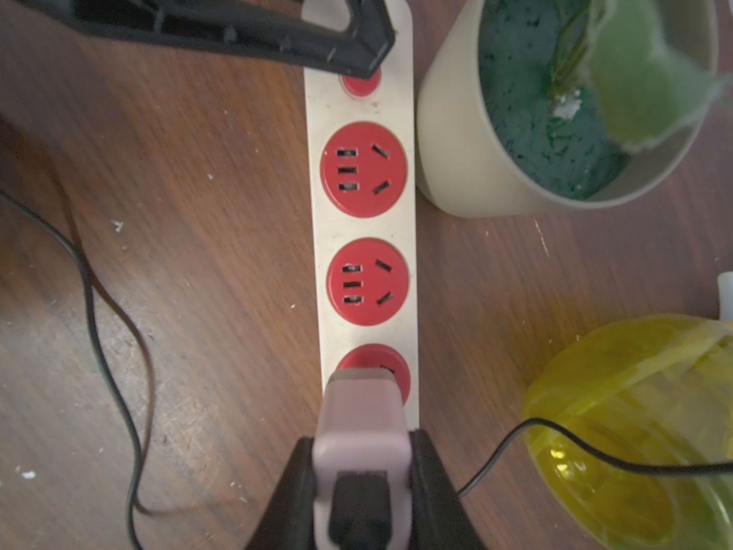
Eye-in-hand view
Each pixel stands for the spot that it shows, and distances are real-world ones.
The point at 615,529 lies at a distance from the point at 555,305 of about 104 millimeters.
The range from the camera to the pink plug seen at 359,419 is 79 millimeters.
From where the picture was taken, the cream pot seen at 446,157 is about 124 millimeters away.
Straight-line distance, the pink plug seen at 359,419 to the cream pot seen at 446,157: 96 millimeters.
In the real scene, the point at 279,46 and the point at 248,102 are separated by 79 millimeters, point to point.
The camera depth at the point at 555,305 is 199 millimeters.
